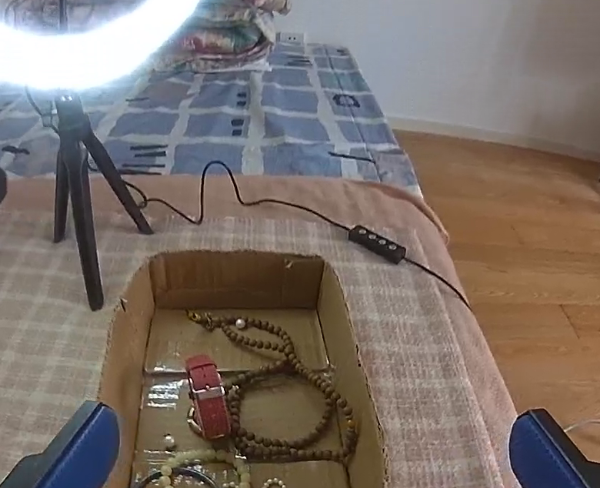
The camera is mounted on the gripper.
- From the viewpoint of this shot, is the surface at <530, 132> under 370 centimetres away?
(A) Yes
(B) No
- A
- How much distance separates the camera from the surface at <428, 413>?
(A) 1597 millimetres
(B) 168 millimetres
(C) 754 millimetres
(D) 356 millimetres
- D
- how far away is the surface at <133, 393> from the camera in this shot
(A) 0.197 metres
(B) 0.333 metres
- B
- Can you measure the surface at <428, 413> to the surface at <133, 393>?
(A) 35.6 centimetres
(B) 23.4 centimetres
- B
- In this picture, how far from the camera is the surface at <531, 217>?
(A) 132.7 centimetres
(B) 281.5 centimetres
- A
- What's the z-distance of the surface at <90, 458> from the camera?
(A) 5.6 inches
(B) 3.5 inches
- B
